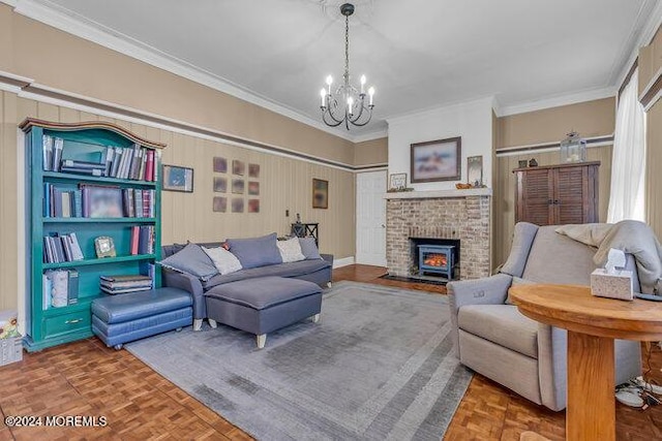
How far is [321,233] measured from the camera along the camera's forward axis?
6.39 meters

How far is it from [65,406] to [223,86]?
407 centimetres

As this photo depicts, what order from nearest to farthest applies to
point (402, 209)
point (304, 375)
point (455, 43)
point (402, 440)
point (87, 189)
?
point (402, 440) → point (304, 375) → point (87, 189) → point (455, 43) → point (402, 209)

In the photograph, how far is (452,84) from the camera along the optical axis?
15.2ft

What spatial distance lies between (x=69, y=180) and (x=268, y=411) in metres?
2.81

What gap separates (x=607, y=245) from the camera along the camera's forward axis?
2.09 metres

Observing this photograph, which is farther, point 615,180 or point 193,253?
point 615,180

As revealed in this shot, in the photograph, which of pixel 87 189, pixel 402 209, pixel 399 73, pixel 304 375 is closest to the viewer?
pixel 304 375

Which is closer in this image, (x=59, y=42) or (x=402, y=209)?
(x=59, y=42)

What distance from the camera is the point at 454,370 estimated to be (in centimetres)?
227

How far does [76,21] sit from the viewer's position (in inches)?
120

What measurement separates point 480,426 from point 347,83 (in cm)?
311

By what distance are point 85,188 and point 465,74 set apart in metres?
4.79

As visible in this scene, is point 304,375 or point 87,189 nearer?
point 304,375

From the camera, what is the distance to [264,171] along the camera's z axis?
5172mm

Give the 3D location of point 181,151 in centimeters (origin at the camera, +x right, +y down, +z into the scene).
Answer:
(-196, -91, 402)

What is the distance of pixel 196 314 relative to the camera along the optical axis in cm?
304

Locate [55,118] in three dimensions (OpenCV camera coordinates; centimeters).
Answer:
(-267, -99, 298)

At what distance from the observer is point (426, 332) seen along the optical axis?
9.86ft

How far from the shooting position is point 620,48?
11.9 ft

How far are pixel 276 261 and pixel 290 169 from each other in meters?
2.07

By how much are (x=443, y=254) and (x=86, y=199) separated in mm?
5151

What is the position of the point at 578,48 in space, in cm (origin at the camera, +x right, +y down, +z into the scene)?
(294, -205, 365)
